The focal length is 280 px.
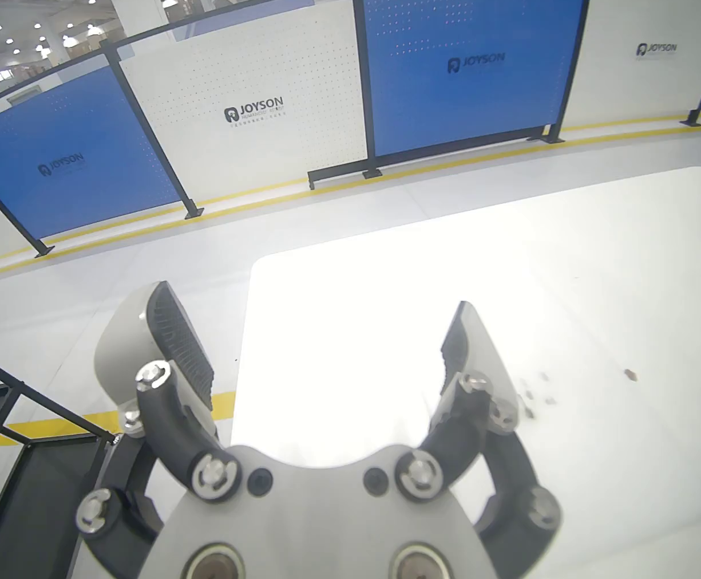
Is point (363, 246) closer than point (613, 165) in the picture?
Yes

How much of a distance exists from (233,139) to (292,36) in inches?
27.65

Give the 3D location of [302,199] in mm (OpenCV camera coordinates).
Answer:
(-364, -680, 2047)

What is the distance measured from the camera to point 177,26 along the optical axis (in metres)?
1.345

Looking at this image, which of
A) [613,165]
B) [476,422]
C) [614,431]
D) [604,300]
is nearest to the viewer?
[476,422]

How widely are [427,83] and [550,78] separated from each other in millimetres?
920

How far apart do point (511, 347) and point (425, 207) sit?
63.78 inches

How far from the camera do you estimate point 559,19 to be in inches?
64.65

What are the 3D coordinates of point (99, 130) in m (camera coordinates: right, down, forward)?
(-1.646, -1.054, 1.571)

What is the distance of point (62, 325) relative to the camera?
4.599 feet

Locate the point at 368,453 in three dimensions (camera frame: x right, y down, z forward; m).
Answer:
(0.017, 0.151, 0.250)

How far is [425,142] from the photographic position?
6.738 feet

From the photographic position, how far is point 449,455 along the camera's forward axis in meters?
0.069

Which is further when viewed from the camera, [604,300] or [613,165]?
[613,165]

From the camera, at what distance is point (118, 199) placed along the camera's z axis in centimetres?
189.3

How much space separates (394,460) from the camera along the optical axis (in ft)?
0.206

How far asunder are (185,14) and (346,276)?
2129 mm

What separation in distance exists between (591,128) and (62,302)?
163.55 inches

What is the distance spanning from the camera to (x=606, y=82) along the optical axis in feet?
6.498

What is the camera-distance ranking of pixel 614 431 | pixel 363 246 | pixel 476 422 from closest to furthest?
pixel 476 422 < pixel 614 431 < pixel 363 246

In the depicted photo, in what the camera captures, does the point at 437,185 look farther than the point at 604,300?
Yes

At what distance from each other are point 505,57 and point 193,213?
2.468 m

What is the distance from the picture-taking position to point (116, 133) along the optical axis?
1.607m
